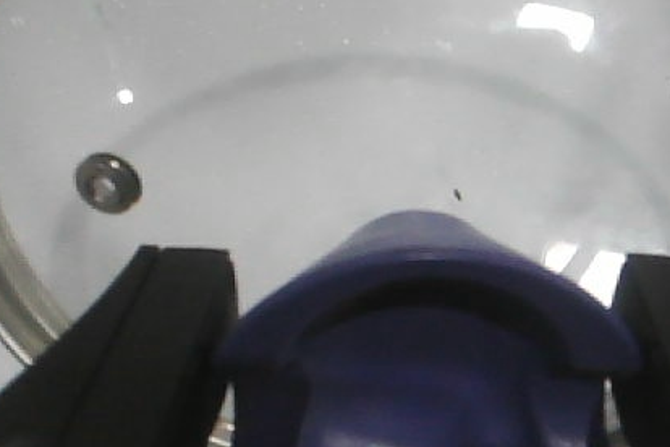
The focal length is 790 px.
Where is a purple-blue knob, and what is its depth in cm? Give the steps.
Pixel: (428, 383)
Edges: (227, 381), (606, 381)
Size in pixels = 606 - 227 = 379 px
Actual size ≈ 4.6 cm
Depth = focal length × actual size / size in pixels = 790 × 4.6 / 379 = 9.6 cm
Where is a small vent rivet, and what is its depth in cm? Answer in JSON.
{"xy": [106, 182], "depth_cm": 20.6}
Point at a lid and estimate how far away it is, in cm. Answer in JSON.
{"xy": [389, 36], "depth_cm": 20.7}
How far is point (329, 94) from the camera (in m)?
0.208
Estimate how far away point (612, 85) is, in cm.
21.4
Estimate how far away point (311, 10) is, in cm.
20.4
